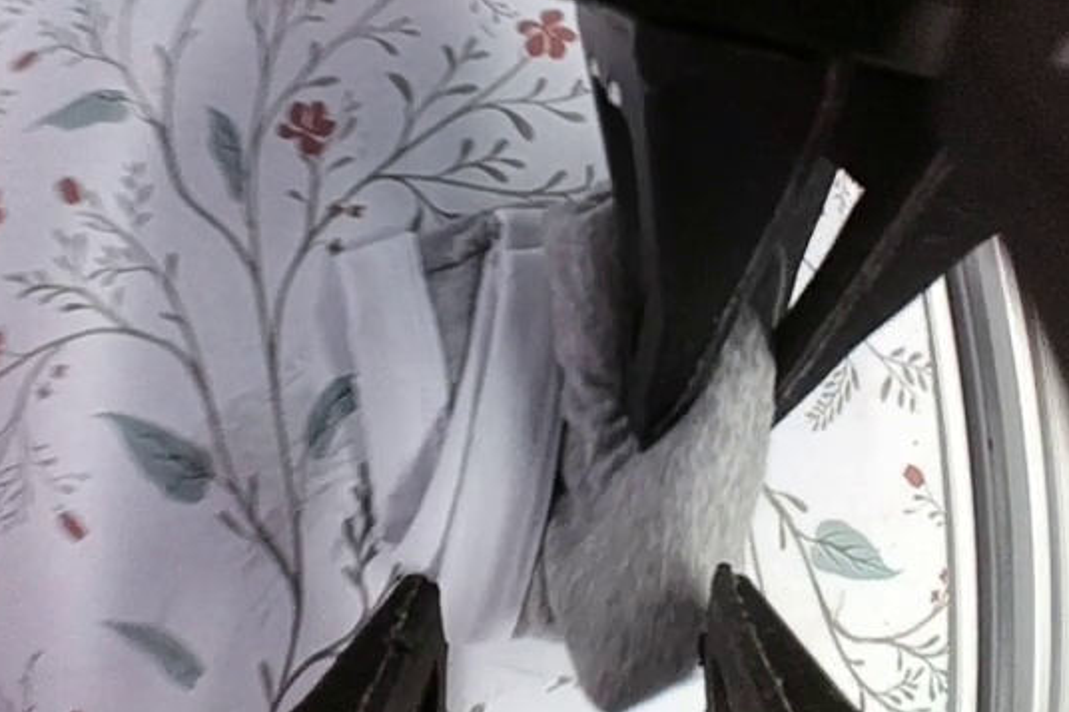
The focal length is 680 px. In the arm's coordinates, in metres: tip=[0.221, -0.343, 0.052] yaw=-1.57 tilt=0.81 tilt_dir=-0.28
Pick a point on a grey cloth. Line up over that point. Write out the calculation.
Grey cloth: pixel (645, 521)
Spot straight below the gripper: (539, 582)
Offset right in the picture: about 0.012 m
Offset up in the picture: about 0.013 m
Picture right, in the arm's axes = (cos(yaw), sin(yaw)) = (cos(-1.57), sin(-1.57)) = (0.001, -1.000)
Picture up, in the arm's axes = (-sin(yaw), cos(yaw)) = (1.000, 0.001)
Move = offset right * picture right + offset up * picture up = 0.012 * (0.001, -1.000) + 0.013 * (1.000, 0.001) = (0.013, -0.012) m
Target = tip + move = (0.221, -0.343) + (0.013, -0.012) = (0.234, -0.355) m
Length of the move = sqrt(0.013^2 + (-0.012)^2) = 0.018 m
Already lined up (within 0.02 m)? 0.018 < 0.02, so yes
